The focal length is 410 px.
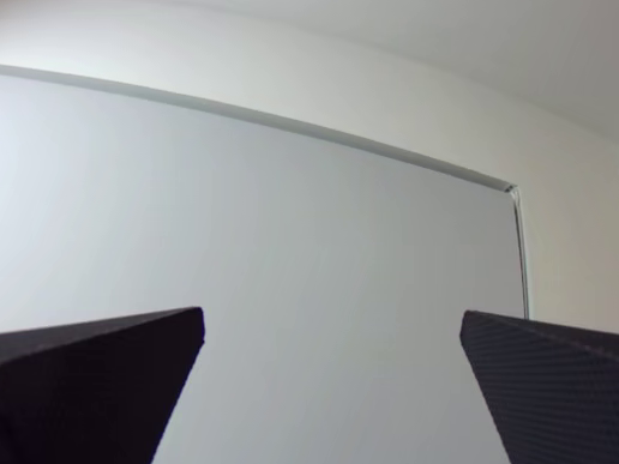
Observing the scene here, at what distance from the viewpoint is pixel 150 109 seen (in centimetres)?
87.7

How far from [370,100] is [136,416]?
96.2cm

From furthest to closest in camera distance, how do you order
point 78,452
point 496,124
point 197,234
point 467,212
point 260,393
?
point 496,124 → point 467,212 → point 197,234 → point 260,393 → point 78,452

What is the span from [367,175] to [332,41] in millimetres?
431

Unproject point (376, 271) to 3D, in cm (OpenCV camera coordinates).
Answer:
(12.5, 7.5, 77.2)

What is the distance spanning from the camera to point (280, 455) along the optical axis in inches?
23.30

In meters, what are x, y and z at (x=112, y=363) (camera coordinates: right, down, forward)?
(-0.037, 0.025, 0.068)

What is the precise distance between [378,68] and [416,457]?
906mm

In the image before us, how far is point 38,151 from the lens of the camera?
30.65 inches

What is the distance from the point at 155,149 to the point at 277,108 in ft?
0.936

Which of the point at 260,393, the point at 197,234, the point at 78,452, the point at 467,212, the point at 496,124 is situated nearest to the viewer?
the point at 78,452

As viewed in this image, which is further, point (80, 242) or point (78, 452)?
point (80, 242)

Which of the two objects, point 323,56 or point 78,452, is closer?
point 78,452

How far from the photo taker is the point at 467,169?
35.63 inches

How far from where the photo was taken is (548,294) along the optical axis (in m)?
0.790

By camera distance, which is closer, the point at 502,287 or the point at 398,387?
the point at 398,387

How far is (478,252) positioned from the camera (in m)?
0.822

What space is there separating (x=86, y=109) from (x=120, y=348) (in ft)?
3.210

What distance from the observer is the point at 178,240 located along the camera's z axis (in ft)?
2.437

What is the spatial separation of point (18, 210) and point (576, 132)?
1504 mm

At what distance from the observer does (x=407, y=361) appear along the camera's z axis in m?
0.696

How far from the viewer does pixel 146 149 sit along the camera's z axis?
82.6cm

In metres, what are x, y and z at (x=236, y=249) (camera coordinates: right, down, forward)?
(-0.134, 0.033, 0.753)
